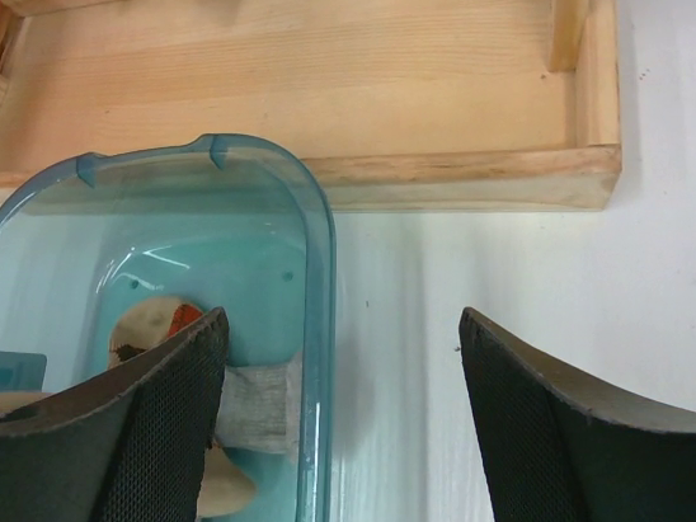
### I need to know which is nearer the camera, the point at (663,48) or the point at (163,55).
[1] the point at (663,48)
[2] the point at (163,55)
1

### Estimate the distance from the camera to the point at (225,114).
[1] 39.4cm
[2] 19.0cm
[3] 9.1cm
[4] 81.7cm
1

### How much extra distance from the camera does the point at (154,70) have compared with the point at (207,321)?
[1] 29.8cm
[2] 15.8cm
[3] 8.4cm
1

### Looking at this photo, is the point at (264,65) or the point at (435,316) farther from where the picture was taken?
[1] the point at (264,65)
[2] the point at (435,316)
1

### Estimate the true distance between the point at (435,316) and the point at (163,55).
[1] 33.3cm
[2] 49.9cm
1

